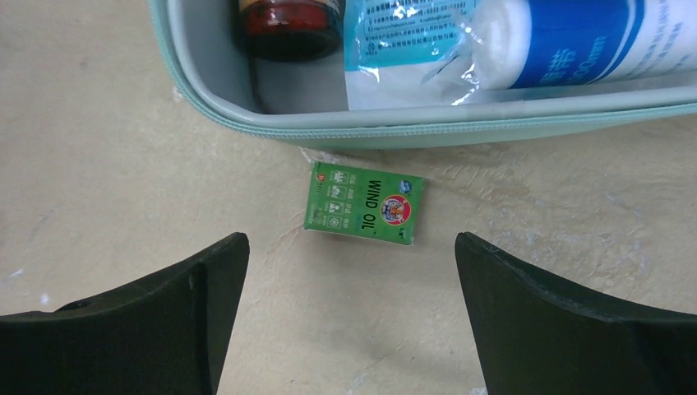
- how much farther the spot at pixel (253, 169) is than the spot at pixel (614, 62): 80 mm
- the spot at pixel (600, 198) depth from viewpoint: 193 mm
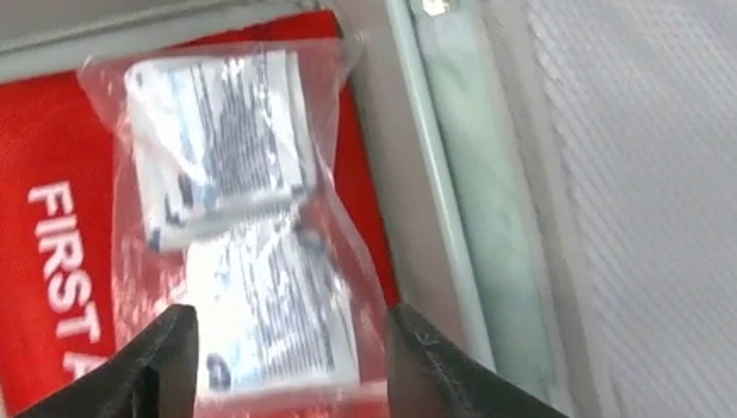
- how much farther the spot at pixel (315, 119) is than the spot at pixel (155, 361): 121 mm
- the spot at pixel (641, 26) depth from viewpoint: 210 mm
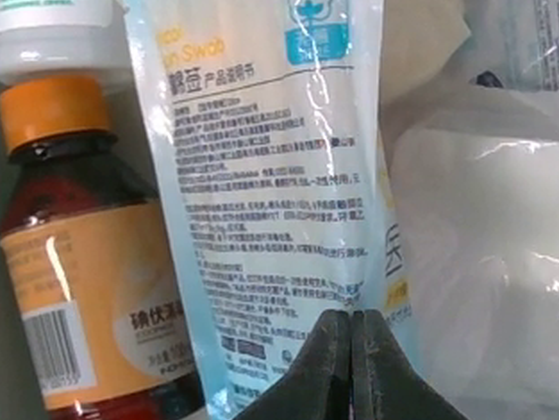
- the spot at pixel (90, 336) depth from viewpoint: 203 mm
